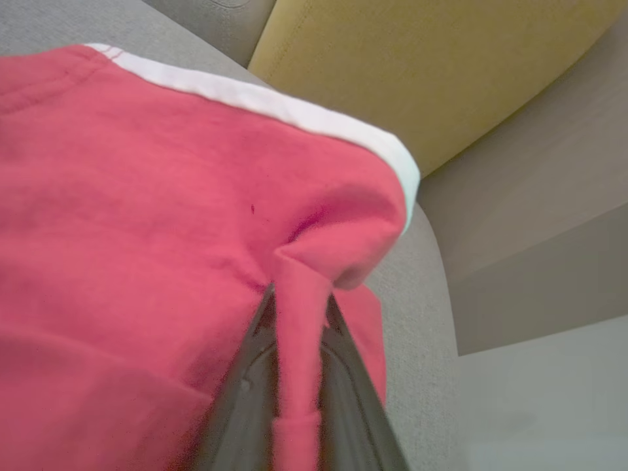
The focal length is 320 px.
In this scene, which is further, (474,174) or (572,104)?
(474,174)

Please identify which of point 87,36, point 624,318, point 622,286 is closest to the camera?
point 87,36

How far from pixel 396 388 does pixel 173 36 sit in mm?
344

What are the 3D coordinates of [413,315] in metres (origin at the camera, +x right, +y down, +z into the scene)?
(0.093, 0.075, 0.303)

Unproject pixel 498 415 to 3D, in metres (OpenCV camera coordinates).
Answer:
(0.315, 0.307, 0.537)

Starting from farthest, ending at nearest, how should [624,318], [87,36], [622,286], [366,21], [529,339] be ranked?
1. [529,339]
2. [624,318]
3. [622,286]
4. [366,21]
5. [87,36]

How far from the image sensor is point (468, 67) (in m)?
0.38

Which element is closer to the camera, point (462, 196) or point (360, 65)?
point (360, 65)

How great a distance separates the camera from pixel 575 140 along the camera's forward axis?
37.2 cm

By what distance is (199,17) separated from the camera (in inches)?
16.79

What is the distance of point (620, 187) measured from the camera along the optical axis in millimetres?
317

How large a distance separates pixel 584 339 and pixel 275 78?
1.945 ft

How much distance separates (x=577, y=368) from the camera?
48.8 cm

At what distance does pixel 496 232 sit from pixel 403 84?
0.21 metres

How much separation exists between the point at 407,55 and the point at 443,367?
331 mm

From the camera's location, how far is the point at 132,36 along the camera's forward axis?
0.817 feet

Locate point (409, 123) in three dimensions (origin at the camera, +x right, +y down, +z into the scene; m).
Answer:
(0.123, -0.146, 0.441)

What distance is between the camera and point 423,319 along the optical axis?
0.31 metres

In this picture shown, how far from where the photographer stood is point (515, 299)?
44.0 centimetres

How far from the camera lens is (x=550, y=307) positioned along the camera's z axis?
0.46 m

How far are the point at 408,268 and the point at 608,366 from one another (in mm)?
381

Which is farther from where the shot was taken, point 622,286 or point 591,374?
point 591,374

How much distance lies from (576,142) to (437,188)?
0.17 meters
